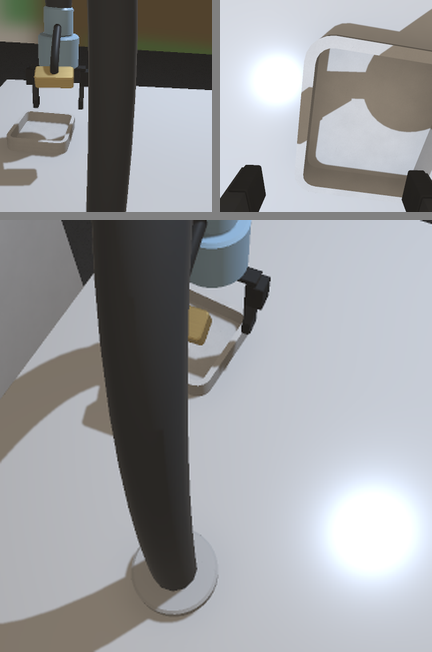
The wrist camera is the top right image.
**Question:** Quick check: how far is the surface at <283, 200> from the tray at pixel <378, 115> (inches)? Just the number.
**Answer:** 5.6

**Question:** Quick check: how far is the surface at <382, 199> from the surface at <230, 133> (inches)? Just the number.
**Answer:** 5.9

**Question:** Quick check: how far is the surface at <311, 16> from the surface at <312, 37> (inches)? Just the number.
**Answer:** 0.6

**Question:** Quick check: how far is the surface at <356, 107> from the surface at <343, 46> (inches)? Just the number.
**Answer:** 2.2

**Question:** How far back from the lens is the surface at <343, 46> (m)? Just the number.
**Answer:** 0.114

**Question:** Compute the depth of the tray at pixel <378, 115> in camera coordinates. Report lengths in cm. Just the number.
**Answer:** 15.5

